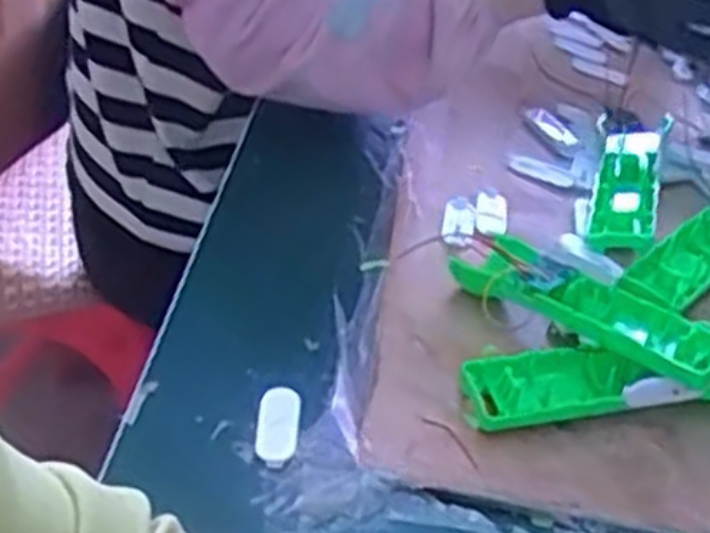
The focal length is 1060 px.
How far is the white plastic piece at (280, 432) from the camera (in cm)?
53.2
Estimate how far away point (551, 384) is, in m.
0.551
